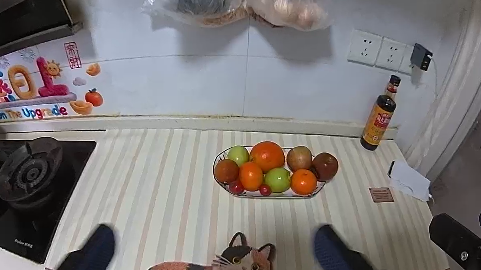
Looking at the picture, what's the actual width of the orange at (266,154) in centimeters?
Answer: 7.4 cm.
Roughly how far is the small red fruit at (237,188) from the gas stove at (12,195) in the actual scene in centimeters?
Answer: 58.3 cm.
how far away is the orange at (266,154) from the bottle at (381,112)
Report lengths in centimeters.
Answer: 35.9 cm.
